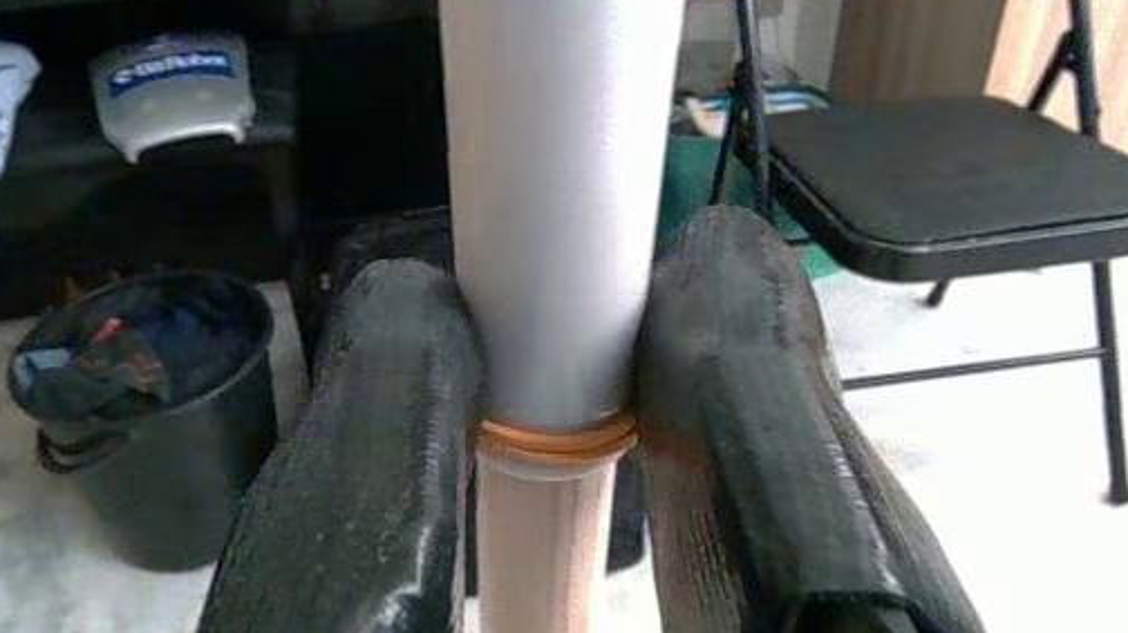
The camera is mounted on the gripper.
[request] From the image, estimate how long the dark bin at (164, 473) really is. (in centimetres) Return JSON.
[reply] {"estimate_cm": 35.5}
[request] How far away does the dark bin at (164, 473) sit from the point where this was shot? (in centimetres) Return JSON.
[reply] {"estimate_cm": 101.1}
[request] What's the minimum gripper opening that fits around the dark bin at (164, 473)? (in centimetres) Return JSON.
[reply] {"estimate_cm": 24.9}
